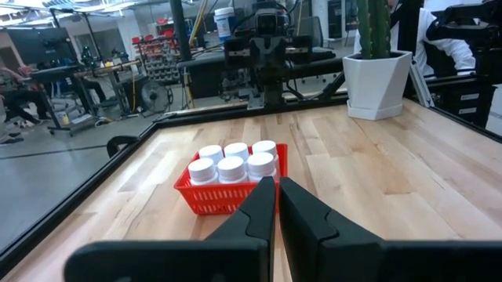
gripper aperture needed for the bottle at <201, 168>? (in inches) 1.3
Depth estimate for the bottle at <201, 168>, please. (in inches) 12.9
